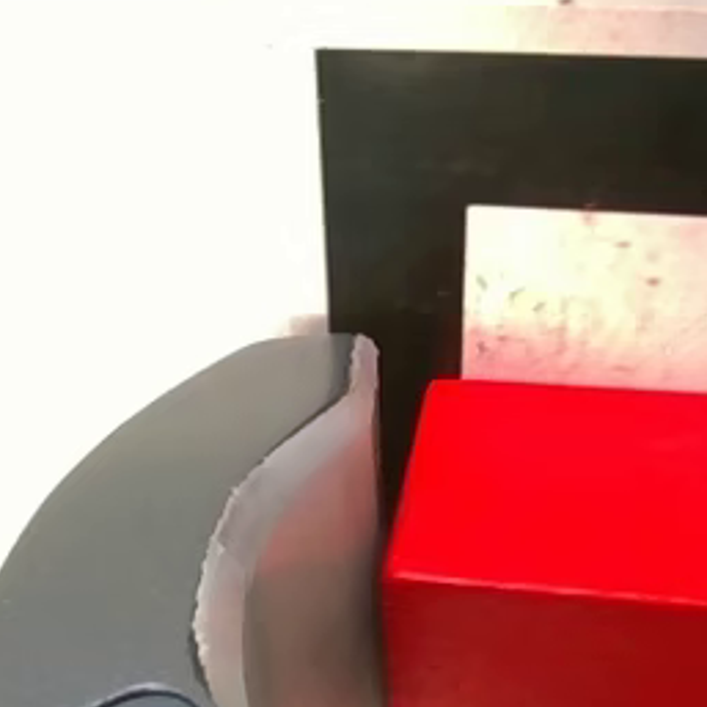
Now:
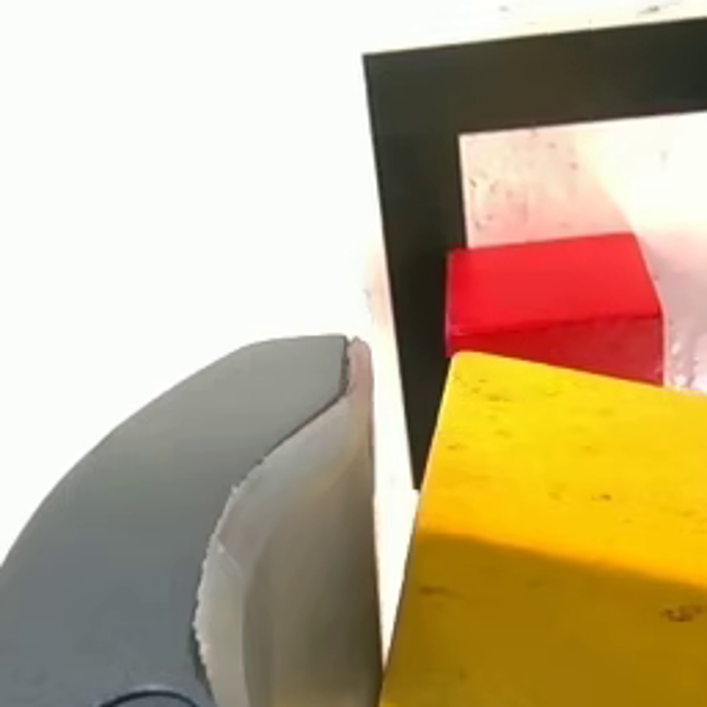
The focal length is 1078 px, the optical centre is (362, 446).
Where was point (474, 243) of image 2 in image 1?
[472, 374]
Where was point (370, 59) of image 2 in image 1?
[329, 57]
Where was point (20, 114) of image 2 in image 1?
out of view
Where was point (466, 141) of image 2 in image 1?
[477, 216]
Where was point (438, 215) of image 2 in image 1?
[419, 324]
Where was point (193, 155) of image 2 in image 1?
[37, 177]
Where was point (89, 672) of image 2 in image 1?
on the gripper
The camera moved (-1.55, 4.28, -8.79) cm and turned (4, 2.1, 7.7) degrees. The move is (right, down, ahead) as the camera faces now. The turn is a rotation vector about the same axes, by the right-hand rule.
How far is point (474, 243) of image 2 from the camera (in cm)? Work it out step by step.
Same point in image 1: (472, 374)
Lens distortion: small
Corrected for the turn = (472, 374) rotated by (-4, -2.1, -7.7) degrees = (427, 438)
Shift in y = 438 - 243 = 195 px
Pixels from centre = 438 - 446 = -8 px
Depth = (focal length * move down - pixels from centre * move ahead) / shift = (1078 * 4.28 - (-8) * (-8.79)) / 195 = (4613.84 - 70.32) / 195 = 4543.52 / 195 = 23.3 cm
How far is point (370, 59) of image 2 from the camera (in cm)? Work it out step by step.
Same point in image 1: (329, 57)
Lens distortion: small
Corrected for the turn = (329, 57) rotated by (-4, -2.1, -7.7) degrees = (245, 149)
Shift in x = 245 - 370 = -125 px
Pixels from centre = 245 - 362 = -117 px
Depth = (focal length * move right - pixels from centre * move ahead) / shift = (1078 * (-1.55) - (-117) * (-8.79)) / (-125) = (-1670.9 - 1028.43) / (-125) = -2699.33 / (-125) = 21.6 cm
